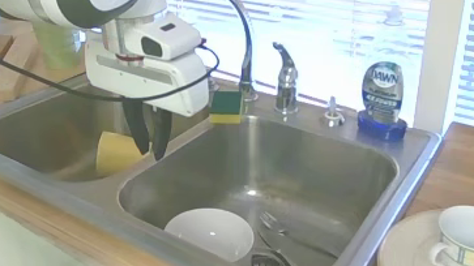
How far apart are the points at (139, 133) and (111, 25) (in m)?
0.188
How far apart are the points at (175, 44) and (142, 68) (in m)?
0.079
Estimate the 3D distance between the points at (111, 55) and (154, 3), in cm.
11.2
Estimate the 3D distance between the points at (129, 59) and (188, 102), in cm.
9.7
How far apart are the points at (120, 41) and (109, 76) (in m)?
0.100
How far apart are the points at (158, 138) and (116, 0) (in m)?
0.232
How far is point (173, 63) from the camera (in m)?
0.617
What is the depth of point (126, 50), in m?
0.634
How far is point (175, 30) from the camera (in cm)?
63.2
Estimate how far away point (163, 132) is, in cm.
70.8
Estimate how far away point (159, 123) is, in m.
0.701
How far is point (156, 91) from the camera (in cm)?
66.7
